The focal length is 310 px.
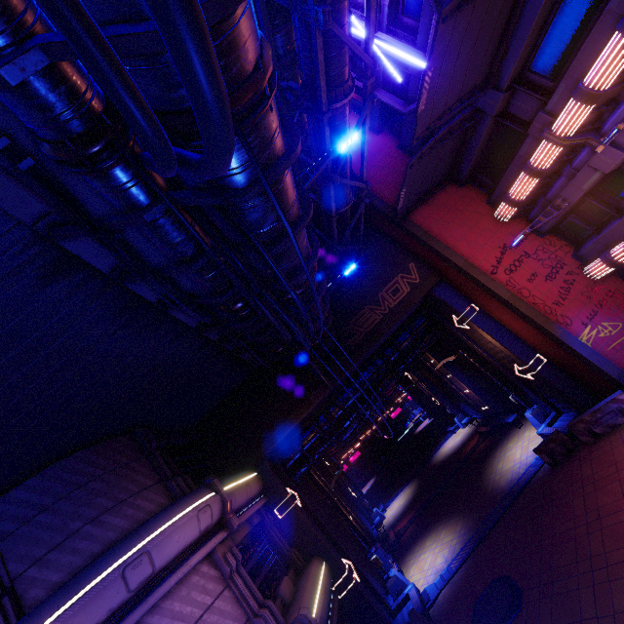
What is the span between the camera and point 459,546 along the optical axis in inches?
587

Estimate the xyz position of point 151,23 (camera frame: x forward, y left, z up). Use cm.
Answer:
(258, 133, 238)

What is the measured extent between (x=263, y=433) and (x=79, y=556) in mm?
8295

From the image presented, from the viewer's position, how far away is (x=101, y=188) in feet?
13.6

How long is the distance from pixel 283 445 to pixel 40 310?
14.6 metres

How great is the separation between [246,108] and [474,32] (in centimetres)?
1043

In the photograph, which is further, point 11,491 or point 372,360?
point 372,360

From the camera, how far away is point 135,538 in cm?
789

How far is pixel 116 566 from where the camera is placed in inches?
289

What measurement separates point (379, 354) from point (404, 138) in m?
12.9

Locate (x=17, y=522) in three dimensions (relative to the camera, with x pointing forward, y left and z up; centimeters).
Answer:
(809, 764, -545)

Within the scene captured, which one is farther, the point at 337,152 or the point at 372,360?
the point at 372,360

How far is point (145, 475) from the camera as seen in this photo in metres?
10.1

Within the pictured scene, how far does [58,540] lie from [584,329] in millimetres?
19842

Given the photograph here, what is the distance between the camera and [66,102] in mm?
3186

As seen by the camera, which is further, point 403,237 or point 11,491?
point 403,237

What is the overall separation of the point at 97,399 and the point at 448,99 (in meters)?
15.3

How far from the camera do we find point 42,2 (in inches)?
65.1

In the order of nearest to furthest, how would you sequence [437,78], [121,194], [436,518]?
[121,194] → [437,78] → [436,518]

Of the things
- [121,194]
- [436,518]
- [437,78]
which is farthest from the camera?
[436,518]

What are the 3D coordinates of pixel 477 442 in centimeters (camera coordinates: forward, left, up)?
(2344, -1241, -978)

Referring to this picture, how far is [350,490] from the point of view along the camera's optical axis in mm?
30750

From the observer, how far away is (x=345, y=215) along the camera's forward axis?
15.1 metres
